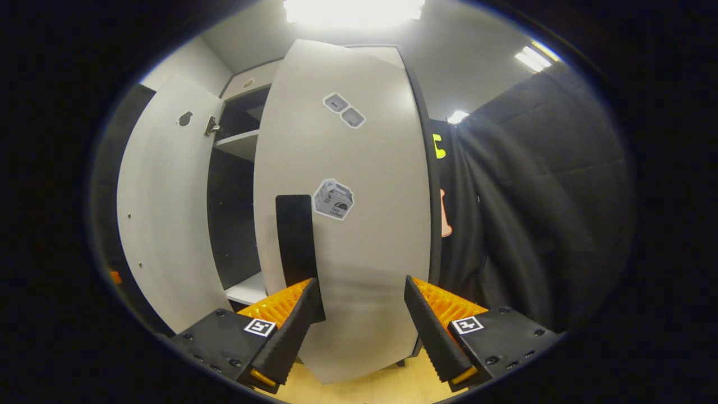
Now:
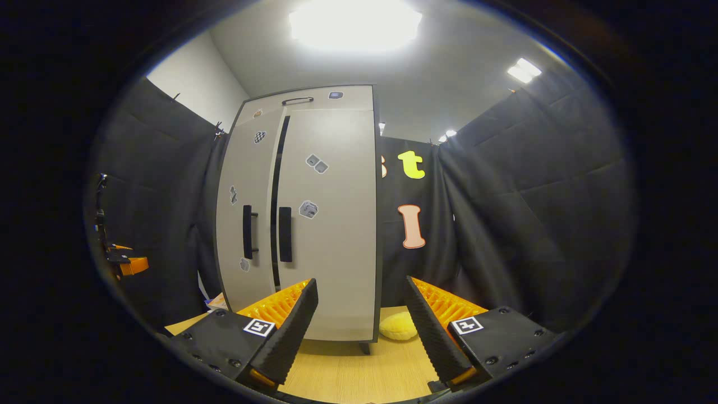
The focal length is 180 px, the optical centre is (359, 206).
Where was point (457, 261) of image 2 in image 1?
[484, 251]
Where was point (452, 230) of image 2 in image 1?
[479, 217]
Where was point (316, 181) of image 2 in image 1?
[337, 154]
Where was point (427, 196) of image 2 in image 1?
[450, 178]
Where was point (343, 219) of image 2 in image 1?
[384, 212]
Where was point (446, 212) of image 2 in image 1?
[471, 196]
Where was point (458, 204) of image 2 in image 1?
[484, 187]
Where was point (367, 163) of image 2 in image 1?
[411, 127]
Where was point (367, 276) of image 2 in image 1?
hidden
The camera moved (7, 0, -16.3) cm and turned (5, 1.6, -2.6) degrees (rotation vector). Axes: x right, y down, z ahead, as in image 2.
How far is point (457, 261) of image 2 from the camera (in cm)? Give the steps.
Match in image 1: (484, 251)
Lens distortion: too large to triangulate
Estimated depth ~ 106.3 cm
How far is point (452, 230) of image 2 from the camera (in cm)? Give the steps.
Match in image 1: (479, 217)
Lens distortion: too large to triangulate
Estimated depth ~ 110.7 cm
